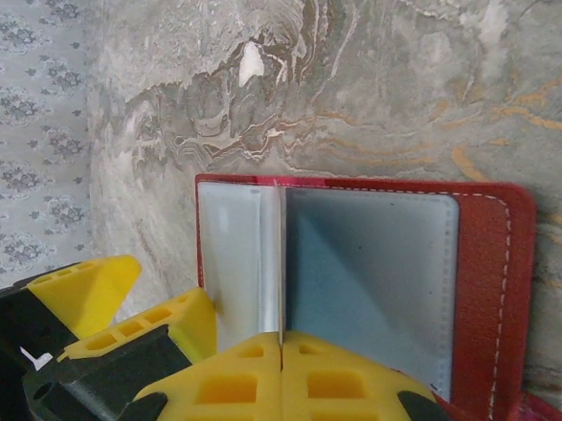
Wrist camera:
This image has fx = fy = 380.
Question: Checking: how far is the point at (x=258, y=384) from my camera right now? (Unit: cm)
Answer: Roughly 6.8 cm.

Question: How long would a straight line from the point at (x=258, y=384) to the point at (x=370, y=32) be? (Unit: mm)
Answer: Roughly 95 mm.

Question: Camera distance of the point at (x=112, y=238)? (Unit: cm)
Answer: Roughly 44.1 cm.

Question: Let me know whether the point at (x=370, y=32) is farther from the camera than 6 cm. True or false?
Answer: True.

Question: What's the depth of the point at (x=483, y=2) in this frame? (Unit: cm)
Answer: Roughly 7.9 cm.

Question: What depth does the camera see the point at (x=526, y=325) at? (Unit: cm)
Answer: Roughly 7.2 cm.

